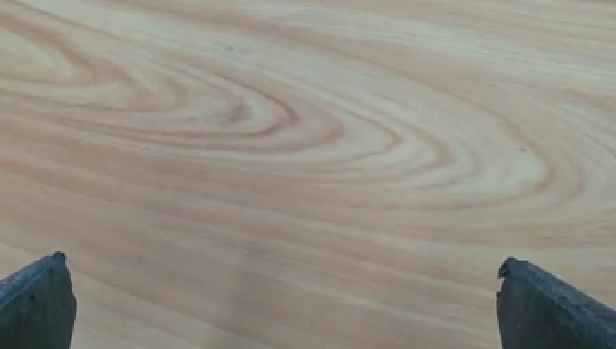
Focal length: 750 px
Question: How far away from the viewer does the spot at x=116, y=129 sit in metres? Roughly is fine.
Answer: The depth is 0.26 metres.

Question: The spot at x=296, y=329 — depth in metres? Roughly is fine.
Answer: Close to 0.22 metres.

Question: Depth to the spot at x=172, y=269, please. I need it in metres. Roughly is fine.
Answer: Roughly 0.24 metres from the viewpoint.

